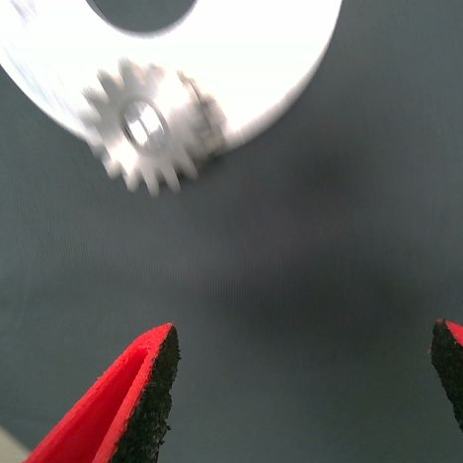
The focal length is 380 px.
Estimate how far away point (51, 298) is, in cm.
19.0
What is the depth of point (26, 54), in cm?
13.9
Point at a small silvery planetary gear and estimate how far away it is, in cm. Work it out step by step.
Position in the image: (156, 125)
Edges: (99, 79), (196, 170)
Size in the image = √((196 - 99)² + (170 - 79)²) = 133 px
Real size ≈ 4.8 cm
Depth = focal length × real size / size in the image = 380 × 4.8 / 133 = 13.7 cm
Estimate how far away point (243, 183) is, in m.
0.160
